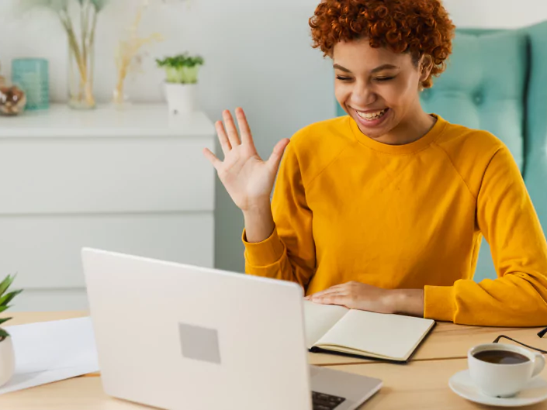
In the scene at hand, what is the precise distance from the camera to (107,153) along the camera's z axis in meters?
2.66

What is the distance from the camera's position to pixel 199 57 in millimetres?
2976

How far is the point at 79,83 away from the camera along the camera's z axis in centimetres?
302

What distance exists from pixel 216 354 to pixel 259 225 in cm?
53

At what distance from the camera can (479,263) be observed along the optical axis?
2.54 metres

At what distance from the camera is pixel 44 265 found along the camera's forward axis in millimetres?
2738

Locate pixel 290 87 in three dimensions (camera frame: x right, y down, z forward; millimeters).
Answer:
(61, -423, 3173)

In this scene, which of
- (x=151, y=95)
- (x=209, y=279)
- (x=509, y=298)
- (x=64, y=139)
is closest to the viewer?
(x=209, y=279)

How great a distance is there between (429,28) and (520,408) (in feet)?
2.30

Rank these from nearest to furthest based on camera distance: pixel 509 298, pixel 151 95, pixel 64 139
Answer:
pixel 509 298 < pixel 64 139 < pixel 151 95

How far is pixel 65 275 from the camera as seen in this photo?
2762 mm

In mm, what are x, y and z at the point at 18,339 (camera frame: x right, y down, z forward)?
(-374, 197, 1309)

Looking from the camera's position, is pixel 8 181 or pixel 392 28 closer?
pixel 392 28

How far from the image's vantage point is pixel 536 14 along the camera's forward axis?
319 centimetres

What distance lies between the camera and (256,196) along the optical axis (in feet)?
4.88

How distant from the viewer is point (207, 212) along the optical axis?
9.03 feet

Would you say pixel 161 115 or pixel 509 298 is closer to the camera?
pixel 509 298

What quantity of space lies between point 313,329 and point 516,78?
175 centimetres

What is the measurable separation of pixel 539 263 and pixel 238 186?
515 millimetres

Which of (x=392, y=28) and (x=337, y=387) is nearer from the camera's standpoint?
(x=337, y=387)

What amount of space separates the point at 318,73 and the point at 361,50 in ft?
5.58

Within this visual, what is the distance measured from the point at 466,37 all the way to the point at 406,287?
4.62 feet

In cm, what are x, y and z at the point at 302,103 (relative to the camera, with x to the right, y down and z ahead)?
(11, -37, 319)
